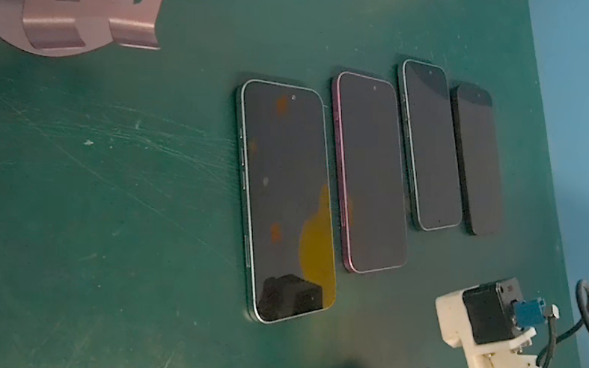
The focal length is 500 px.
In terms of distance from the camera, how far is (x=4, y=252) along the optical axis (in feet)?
0.79

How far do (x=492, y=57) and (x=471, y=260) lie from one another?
238mm

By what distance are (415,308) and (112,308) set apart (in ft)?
0.83

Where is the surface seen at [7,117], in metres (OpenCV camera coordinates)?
(-0.131, -0.029, 0.246)

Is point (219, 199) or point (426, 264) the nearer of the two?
point (219, 199)

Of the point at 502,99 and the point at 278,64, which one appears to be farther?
the point at 502,99

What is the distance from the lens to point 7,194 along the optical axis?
0.797 feet

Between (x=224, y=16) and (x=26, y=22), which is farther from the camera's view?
(x=224, y=16)

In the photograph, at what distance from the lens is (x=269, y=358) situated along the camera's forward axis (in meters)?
0.32

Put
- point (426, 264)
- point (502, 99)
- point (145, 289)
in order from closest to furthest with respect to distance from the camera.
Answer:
point (145, 289) < point (426, 264) < point (502, 99)

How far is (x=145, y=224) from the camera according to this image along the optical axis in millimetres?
282

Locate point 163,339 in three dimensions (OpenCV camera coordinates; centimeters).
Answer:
(-6.8, 7.8, 28.1)

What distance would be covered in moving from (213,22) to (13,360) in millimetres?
202

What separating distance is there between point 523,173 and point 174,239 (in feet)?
1.51

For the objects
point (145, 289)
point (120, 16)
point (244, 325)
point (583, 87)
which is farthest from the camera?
point (583, 87)

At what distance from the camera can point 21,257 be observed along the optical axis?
9.57 inches

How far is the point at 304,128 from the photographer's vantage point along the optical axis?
1.184 ft

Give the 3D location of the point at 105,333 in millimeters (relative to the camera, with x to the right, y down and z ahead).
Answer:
(-92, 69, 263)

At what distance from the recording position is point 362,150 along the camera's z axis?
397 mm

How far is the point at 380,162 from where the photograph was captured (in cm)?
41.0

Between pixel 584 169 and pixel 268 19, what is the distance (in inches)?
20.04

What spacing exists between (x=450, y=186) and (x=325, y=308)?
0.643ft

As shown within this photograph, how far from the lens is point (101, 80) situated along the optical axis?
0.28m
